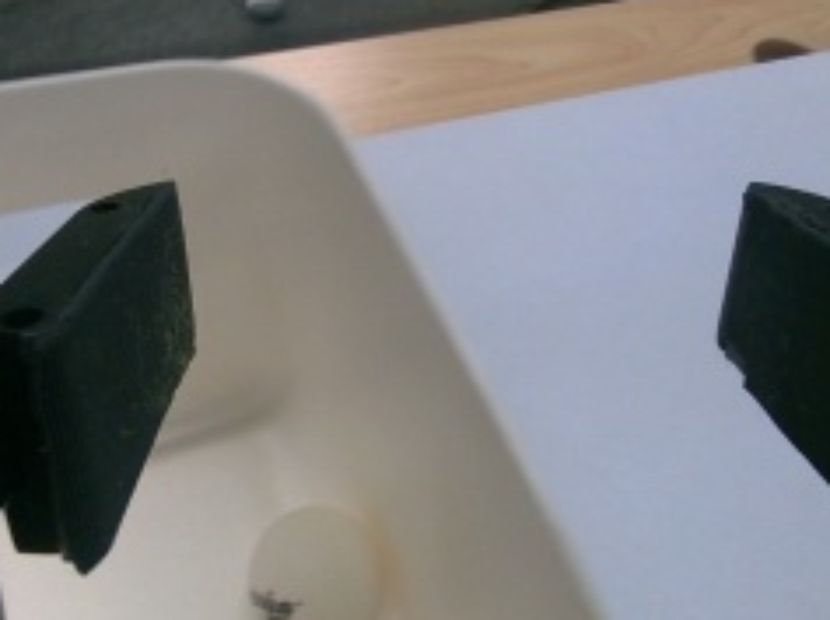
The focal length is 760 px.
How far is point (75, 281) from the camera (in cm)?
8.1
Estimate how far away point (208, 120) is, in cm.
18.5
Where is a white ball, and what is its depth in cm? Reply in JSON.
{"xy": [313, 565], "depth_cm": 24.8}
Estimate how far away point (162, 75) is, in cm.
17.5
